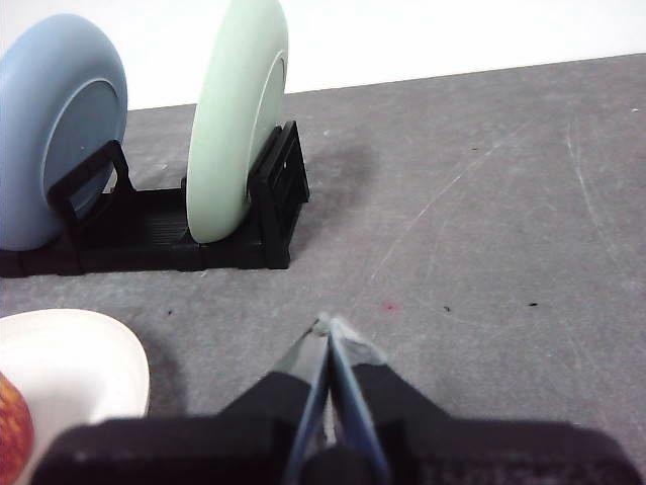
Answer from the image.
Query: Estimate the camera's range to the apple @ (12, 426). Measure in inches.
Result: Maybe 8.8 inches.
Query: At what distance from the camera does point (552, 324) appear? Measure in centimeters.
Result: 27.4 centimeters or so.
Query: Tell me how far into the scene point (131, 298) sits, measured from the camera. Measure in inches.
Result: That's 14.0 inches.
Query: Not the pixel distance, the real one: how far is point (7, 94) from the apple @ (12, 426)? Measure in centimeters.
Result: Around 20.1 centimeters, point to point.
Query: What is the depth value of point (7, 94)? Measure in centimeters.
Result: Maybe 29.0 centimeters.
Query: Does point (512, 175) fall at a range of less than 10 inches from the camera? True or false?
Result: false
